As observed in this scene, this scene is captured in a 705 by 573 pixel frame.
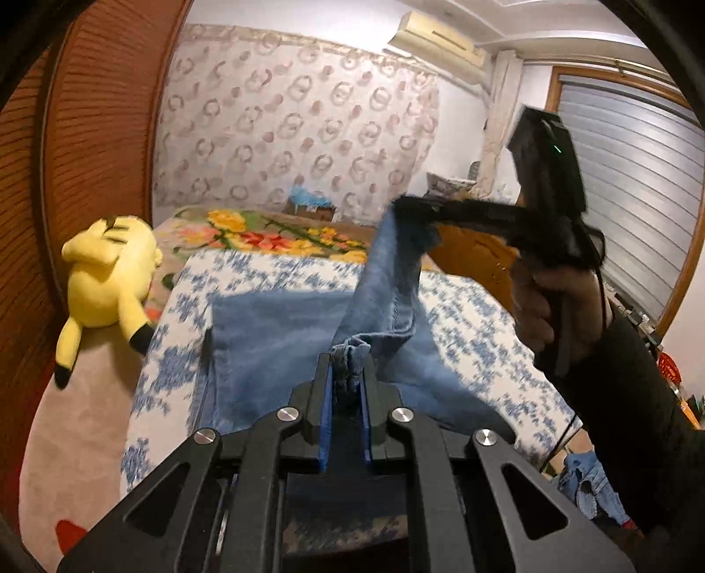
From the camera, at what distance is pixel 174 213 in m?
1.121

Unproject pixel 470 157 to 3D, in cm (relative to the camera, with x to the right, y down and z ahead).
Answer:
(116.7, -130.3, 214.0)

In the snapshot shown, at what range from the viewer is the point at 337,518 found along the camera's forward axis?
162 mm

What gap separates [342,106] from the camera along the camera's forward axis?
170.9 cm

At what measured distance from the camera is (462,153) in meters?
2.106

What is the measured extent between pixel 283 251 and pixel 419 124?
1672 millimetres

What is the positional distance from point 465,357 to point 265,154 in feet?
6.454

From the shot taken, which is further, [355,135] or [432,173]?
[432,173]

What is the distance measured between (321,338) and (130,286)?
0.463 metres

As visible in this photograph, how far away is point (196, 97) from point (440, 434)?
2.237m

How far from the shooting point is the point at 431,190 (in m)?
2.248

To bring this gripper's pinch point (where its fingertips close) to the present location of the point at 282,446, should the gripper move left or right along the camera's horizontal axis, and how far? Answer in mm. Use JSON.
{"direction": "left", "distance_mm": 18}

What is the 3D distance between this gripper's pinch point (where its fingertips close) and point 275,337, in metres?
0.163

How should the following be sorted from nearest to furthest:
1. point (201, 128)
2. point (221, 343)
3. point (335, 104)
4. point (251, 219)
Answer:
point (221, 343)
point (251, 219)
point (201, 128)
point (335, 104)

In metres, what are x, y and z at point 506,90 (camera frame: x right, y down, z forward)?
(1.338, -1.724, 1.491)

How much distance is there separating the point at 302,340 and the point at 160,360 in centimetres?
16.2

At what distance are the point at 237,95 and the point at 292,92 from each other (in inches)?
15.97

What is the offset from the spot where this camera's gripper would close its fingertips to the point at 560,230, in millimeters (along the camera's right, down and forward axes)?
(137, -77, 1)

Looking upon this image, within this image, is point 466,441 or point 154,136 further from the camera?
point 154,136

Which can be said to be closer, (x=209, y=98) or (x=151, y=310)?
(x=151, y=310)

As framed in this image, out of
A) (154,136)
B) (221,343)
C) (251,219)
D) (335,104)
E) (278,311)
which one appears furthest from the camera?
(335,104)

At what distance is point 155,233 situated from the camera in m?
0.898

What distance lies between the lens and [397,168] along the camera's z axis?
207.2cm

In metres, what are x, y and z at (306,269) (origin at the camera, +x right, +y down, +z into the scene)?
(-0.070, -0.046, 0.479)

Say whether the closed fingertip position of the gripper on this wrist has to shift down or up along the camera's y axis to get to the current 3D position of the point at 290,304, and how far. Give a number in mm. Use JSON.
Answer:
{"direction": "up", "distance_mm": 26}

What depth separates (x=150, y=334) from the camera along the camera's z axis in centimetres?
40.3

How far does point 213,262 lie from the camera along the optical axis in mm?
425
